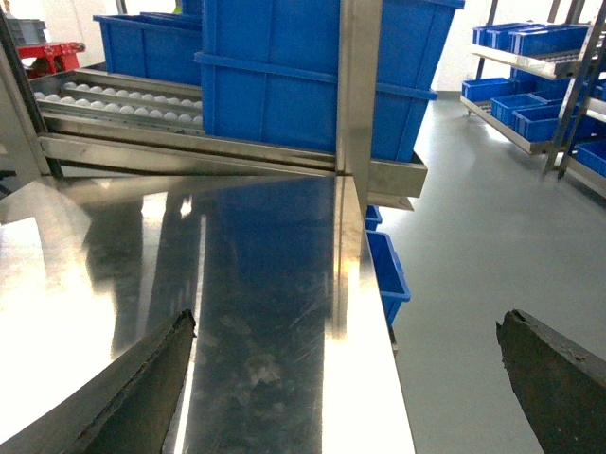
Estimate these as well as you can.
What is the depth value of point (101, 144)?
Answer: About 29.2 in.
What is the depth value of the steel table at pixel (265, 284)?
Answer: About 18.0 in.
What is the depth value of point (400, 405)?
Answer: About 12.4 in.
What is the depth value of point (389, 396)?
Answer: About 12.7 in.
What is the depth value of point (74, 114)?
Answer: About 35.6 in.
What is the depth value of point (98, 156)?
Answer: About 29.5 in.
